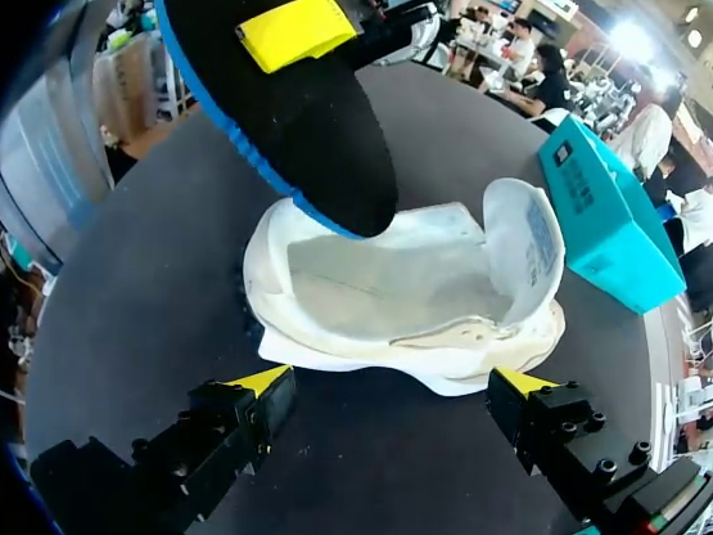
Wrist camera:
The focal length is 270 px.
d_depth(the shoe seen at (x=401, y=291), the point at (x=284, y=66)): 12.1 centimetres
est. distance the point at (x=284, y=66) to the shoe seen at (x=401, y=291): 16.1 centimetres
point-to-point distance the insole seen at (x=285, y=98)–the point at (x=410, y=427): 23.0 centimetres
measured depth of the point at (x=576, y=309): 29.2 centimetres
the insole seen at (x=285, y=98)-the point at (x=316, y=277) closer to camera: The insole seen at (x=285, y=98)
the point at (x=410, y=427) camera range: 19.2 centimetres
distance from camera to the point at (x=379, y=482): 16.4 centimetres
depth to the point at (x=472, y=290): 17.3 centimetres
